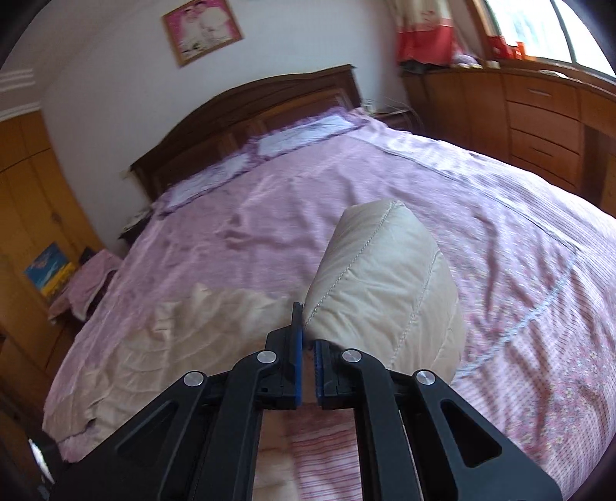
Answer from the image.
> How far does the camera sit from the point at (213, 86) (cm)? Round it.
It's about 144cm away.
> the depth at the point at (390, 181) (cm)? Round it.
61cm from the camera.
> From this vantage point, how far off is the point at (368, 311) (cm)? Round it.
The point at (368, 311) sits about 11cm away.
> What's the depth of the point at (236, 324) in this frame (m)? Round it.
Roughly 0.33m.
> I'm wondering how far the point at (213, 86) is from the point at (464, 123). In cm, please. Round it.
Just about 190cm.
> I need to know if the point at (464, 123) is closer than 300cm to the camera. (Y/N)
Y
